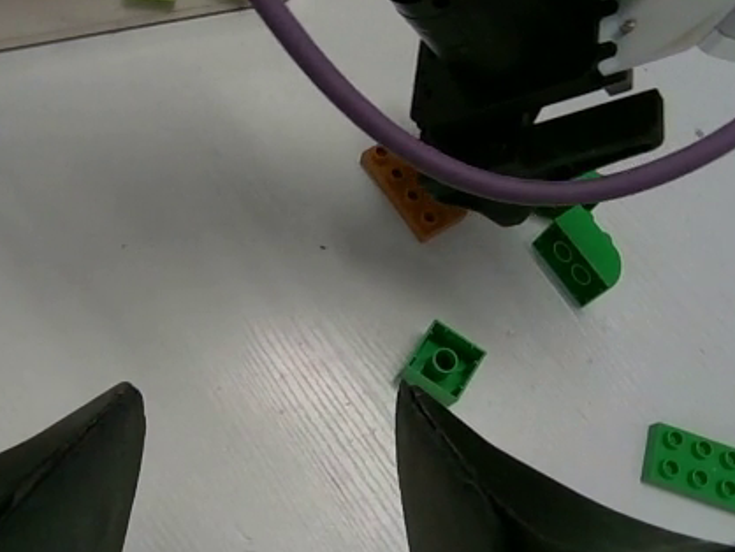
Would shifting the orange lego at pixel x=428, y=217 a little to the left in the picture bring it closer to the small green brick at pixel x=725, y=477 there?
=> No
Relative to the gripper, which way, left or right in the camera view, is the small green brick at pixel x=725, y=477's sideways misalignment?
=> Right
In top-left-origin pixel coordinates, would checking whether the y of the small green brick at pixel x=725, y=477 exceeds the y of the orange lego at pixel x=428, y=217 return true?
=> Yes
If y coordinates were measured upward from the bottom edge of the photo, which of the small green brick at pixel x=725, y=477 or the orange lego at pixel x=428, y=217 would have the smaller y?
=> The small green brick
